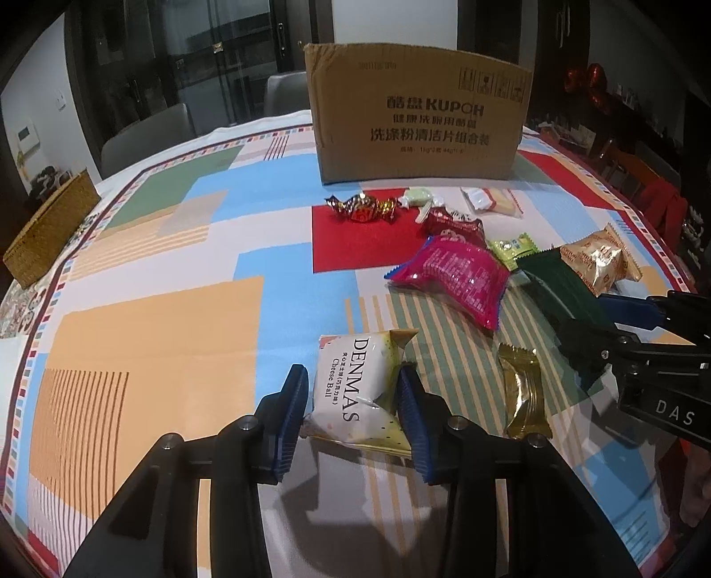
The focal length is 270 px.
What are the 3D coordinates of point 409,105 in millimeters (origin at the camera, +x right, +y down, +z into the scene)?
(52, -180, 199)

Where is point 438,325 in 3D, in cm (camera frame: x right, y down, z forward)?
(5.1, 1.4, 15.5)

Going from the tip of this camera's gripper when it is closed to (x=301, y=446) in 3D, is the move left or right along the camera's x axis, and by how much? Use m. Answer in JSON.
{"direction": "left", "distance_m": 0.024}

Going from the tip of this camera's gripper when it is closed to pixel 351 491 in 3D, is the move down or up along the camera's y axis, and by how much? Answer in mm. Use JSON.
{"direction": "down", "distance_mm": 51}

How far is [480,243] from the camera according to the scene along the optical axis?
18.6cm

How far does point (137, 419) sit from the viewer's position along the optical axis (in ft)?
0.391

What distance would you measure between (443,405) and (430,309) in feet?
0.282

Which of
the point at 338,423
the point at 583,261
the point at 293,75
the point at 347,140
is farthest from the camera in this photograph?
the point at 293,75

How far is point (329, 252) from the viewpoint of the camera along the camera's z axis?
7.78 inches

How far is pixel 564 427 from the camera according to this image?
0.108 m

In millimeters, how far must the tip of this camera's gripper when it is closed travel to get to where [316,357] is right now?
25

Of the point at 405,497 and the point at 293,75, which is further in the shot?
the point at 293,75

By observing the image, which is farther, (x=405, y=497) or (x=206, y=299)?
(x=206, y=299)

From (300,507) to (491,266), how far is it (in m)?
0.164

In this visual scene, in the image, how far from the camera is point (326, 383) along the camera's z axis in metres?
0.100

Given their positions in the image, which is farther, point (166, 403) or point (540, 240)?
point (540, 240)

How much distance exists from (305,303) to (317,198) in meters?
0.127

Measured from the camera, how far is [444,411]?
8.1 cm

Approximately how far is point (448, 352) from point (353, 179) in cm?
20.1

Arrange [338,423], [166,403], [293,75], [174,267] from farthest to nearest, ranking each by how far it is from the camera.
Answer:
1. [293,75]
2. [174,267]
3. [166,403]
4. [338,423]

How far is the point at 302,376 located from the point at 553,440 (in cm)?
13.7

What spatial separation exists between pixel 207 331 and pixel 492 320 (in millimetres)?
172

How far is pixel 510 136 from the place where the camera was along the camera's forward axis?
0.224 meters

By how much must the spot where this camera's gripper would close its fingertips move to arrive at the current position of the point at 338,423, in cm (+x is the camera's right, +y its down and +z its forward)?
(-0.5, 0.9, -3.9)

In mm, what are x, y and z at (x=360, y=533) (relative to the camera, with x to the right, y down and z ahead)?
(4, 102, 89)

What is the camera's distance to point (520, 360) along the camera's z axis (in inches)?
5.10

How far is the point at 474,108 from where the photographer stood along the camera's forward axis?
0.657ft
